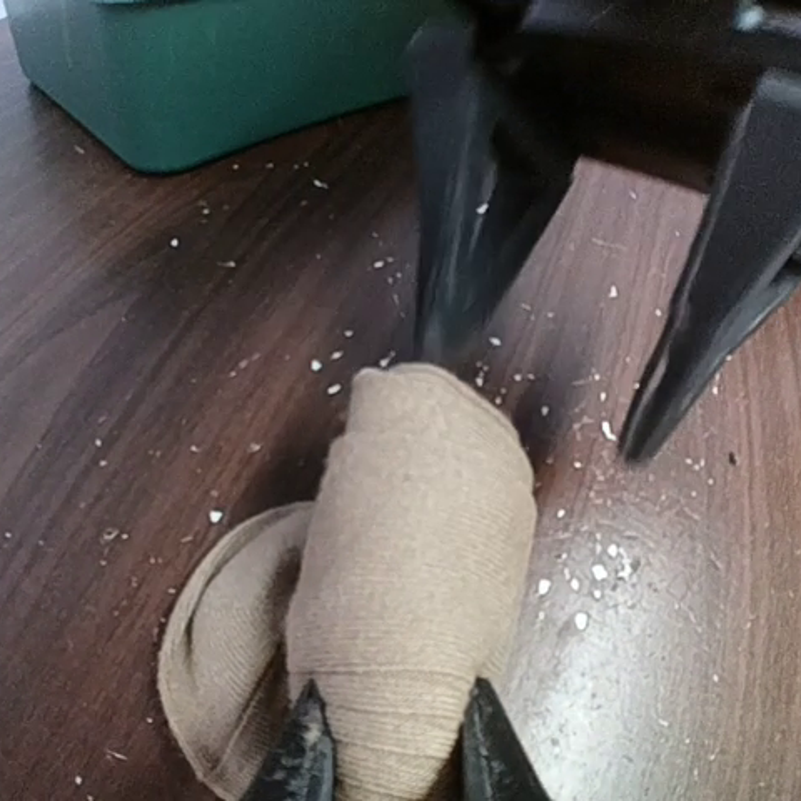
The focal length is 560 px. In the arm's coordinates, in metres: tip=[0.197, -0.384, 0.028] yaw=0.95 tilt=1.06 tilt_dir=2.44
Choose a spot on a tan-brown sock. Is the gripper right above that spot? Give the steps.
Tan-brown sock: pixel (418, 534)
Where the gripper would land: (395, 703)
Offset right in the image ≈ 0.001 m
Offset up in the image ≈ 0.023 m
Image right, in the arm's axes = (cos(yaw), sin(yaw)) = (cos(0.95), sin(0.95)) = (0.582, 0.813)
Image up, in the arm's axes = (-sin(yaw), cos(yaw)) = (-0.813, 0.582)
Move = offset right × image right + offset up × image up = 0.001 × (0.582, 0.813) + 0.023 × (-0.813, 0.582) = (-0.018, 0.014) m
Target = tip + move = (0.197, -0.384) + (-0.018, 0.014) = (0.179, -0.370) m
Length of the move = √((-0.018)² + 0.014²) = 0.023 m
Lined up (within 0.02 m)? 0.023 ≥ 0.02, so no
